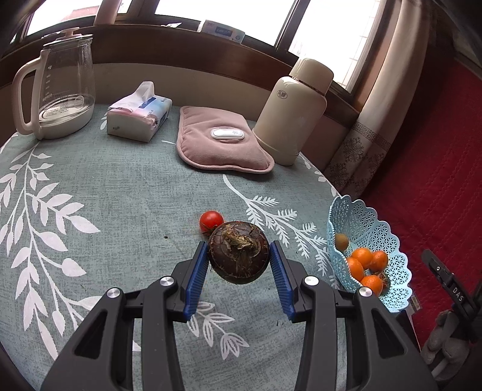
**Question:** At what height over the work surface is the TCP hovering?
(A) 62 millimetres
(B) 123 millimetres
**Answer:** (A) 62 millimetres

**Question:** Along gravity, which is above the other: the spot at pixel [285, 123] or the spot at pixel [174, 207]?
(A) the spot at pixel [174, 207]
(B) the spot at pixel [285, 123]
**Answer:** (B) the spot at pixel [285, 123]

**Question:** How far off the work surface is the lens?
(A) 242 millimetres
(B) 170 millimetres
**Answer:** (B) 170 millimetres

